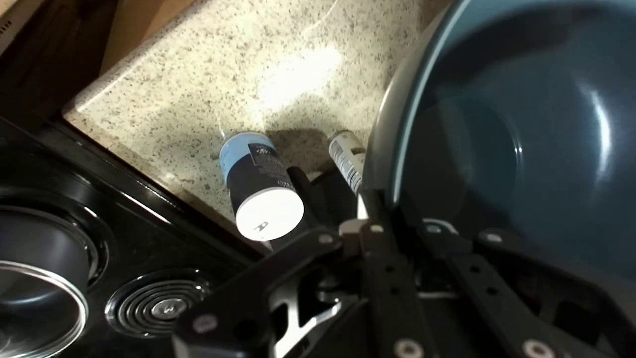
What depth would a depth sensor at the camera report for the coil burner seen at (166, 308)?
about 60.6 cm
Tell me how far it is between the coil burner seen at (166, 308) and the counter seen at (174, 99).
about 35.3 cm
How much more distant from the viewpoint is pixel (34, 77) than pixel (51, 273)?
about 5.8 cm
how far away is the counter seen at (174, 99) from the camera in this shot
about 46.4 cm
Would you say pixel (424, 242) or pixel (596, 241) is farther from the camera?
pixel (596, 241)
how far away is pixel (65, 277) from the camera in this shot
about 39.6 cm
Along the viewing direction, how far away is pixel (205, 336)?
about 8.0 cm
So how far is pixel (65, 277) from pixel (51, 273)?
about 1.8 cm
